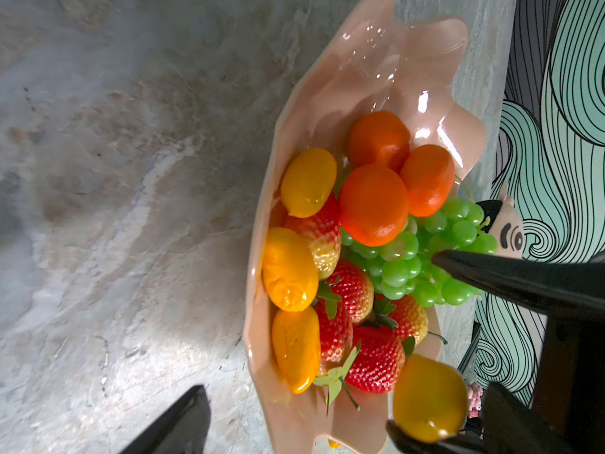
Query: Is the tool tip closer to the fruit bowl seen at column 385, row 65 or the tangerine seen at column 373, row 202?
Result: The answer is the tangerine.
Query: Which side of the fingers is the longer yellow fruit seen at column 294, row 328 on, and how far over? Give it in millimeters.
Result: Maybe 23 mm to the left.
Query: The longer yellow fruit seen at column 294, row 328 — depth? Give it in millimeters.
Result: About 144 mm from the camera.
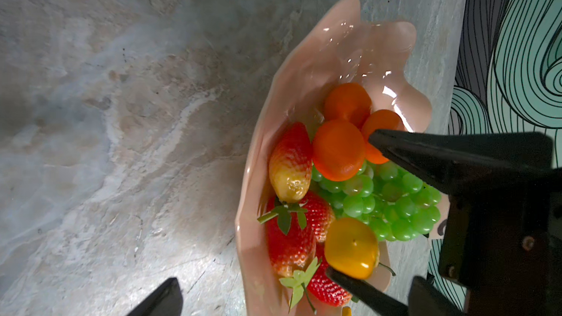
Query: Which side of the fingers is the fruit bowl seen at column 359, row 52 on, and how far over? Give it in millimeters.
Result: Maybe 53 mm to the right.
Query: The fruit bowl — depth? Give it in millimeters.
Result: About 210 mm from the camera.
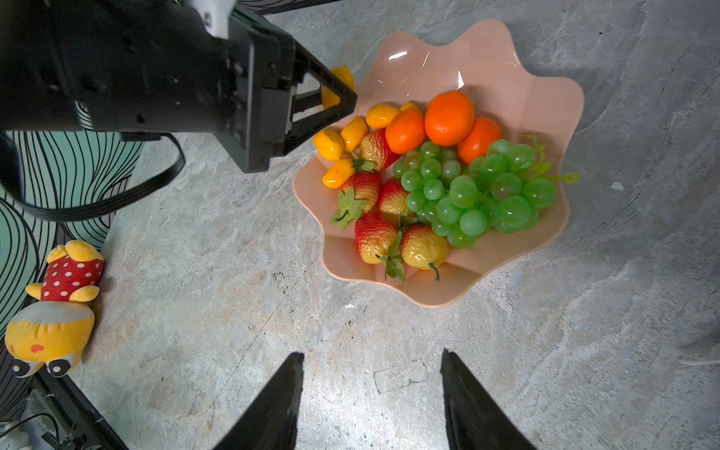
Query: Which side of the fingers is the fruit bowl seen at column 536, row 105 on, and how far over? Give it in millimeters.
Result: Maybe 141 mm to the right.
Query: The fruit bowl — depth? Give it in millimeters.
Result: About 212 mm from the camera.
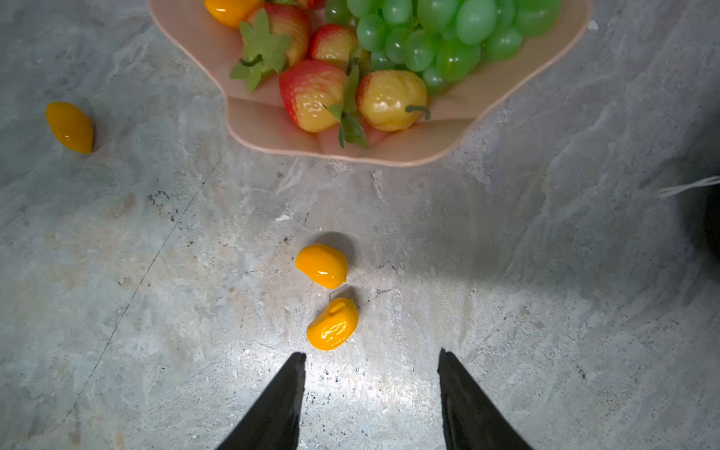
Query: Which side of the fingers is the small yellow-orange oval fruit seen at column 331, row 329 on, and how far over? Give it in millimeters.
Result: Maybe 25 mm to the left.
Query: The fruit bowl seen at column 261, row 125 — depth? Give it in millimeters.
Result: About 150 mm from the camera.
